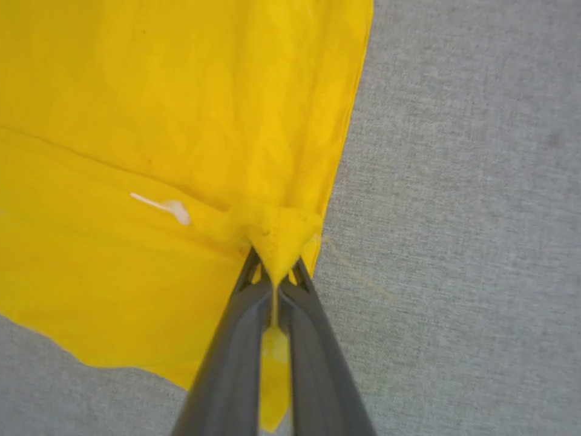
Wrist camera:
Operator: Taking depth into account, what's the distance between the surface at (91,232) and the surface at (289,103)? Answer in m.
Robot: Roughly 0.102 metres.
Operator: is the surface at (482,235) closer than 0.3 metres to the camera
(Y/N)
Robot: Y.
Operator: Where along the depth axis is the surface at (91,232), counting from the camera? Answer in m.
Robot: It's roughly 0.123 metres from the lens.
